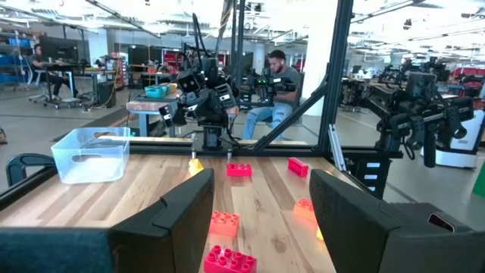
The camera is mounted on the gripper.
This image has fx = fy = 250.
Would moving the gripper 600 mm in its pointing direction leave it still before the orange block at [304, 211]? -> No.
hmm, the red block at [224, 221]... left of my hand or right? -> left
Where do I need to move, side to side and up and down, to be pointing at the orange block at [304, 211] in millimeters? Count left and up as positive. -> -102, -231
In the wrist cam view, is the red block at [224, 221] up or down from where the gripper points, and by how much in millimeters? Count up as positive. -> -209
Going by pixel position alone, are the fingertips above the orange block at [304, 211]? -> Yes.
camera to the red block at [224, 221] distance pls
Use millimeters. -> 403
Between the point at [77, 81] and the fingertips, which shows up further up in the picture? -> The point at [77, 81].
